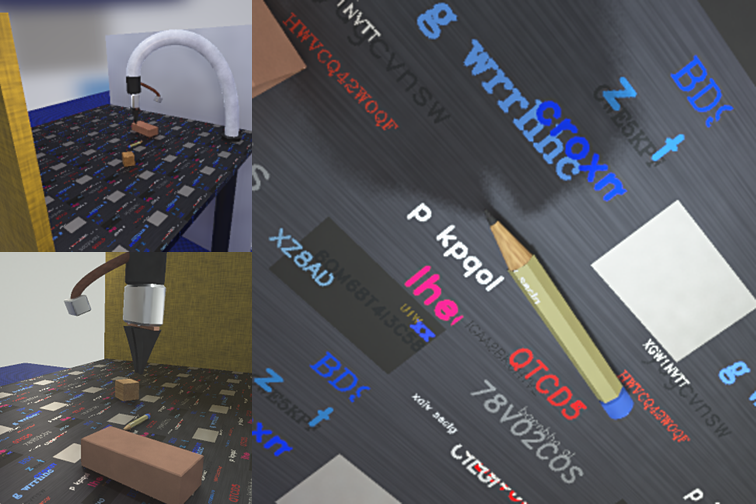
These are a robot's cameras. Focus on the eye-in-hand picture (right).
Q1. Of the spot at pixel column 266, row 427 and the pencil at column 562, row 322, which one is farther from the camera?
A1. the spot at pixel column 266, row 427

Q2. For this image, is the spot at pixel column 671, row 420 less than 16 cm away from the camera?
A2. no

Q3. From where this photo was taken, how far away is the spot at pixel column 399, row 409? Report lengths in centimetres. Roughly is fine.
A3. 24 cm

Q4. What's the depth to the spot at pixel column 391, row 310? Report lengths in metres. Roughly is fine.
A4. 0.22 m

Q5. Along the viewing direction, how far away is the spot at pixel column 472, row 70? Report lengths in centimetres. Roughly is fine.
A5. 19 cm

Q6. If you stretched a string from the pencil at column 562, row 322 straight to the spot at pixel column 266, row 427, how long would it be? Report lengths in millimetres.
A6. 120 mm

